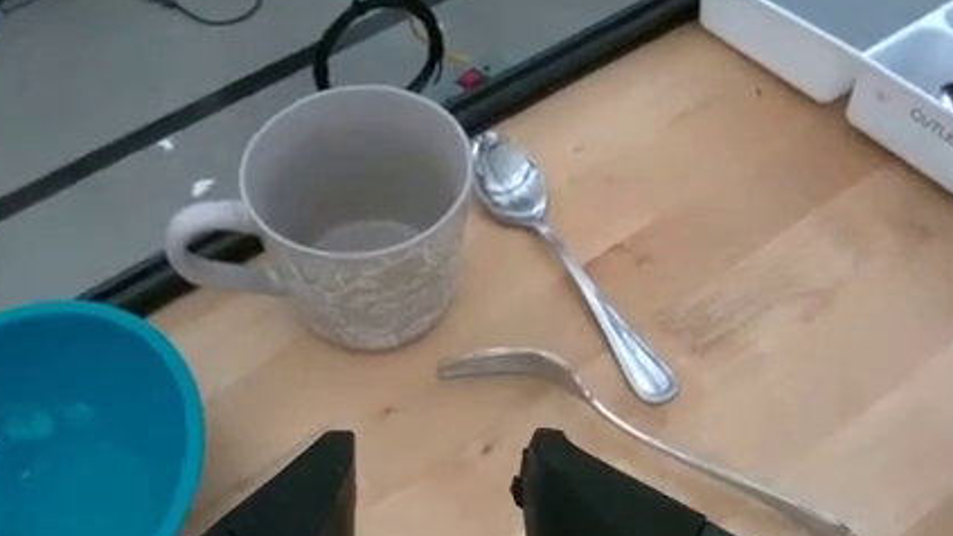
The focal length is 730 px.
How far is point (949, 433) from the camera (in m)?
0.330
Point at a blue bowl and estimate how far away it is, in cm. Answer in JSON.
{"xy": [14, 453], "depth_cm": 34.1}
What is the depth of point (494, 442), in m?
0.348
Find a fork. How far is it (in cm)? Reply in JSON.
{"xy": [726, 474], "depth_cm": 32.5}
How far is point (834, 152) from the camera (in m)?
0.418
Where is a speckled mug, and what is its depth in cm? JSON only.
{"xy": [363, 210], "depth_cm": 39.6}
